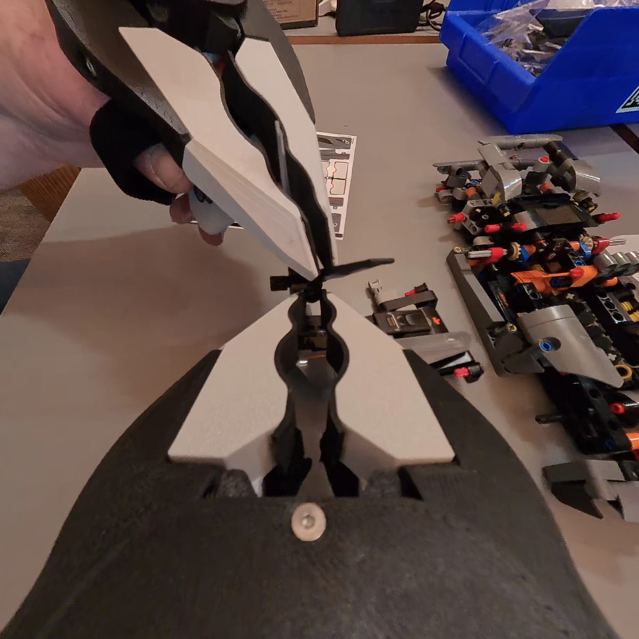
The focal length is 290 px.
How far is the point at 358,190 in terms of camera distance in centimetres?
27.9

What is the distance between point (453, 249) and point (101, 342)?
0.26 m

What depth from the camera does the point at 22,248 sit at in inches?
44.55

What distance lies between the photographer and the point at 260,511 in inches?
1.97

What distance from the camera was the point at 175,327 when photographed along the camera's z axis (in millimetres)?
199

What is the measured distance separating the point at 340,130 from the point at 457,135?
13.1 centimetres

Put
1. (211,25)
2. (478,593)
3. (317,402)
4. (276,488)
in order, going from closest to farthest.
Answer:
(478,593) < (211,25) < (276,488) < (317,402)

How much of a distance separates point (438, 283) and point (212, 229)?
0.17m

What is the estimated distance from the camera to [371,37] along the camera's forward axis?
0.45m

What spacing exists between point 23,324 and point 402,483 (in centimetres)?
26.2

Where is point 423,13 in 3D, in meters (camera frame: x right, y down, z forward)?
(0.172, -0.504, 0.486)

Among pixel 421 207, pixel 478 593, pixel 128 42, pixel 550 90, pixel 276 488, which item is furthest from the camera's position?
pixel 550 90

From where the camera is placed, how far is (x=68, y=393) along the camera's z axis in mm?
174

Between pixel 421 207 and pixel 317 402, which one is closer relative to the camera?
pixel 317 402

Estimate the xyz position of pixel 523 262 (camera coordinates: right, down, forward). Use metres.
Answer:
(0.144, -0.040, 0.208)

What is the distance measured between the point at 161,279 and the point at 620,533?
0.31m

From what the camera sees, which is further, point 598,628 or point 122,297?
point 122,297

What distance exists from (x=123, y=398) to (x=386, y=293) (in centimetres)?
18.6

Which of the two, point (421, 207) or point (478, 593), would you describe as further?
point (421, 207)

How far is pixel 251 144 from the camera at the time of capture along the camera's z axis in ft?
0.36

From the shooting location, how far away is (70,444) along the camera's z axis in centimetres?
15.9

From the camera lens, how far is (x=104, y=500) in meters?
0.05

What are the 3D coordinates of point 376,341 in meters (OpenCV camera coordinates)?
(0.020, 0.007, 0.099)
